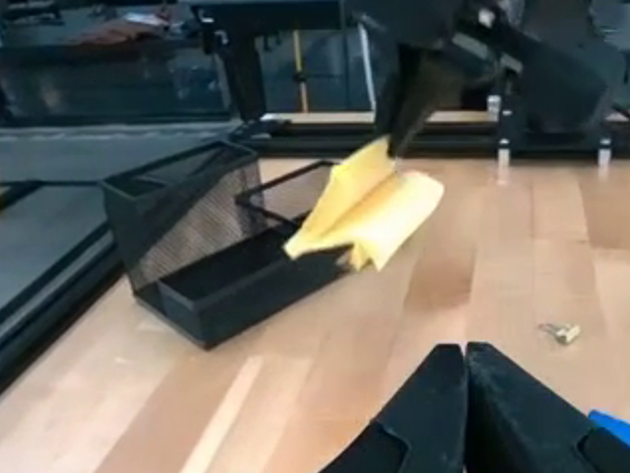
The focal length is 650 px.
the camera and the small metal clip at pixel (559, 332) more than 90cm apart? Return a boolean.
false

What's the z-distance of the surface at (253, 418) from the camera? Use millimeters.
Depth: 383mm.

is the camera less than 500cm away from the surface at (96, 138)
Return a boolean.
true

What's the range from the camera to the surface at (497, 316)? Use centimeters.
Looks like 43.6cm.

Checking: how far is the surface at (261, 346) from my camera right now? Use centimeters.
Somewhere near 44.6cm.

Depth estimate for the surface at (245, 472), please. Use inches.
The camera is 13.6in from the surface at (245, 472).

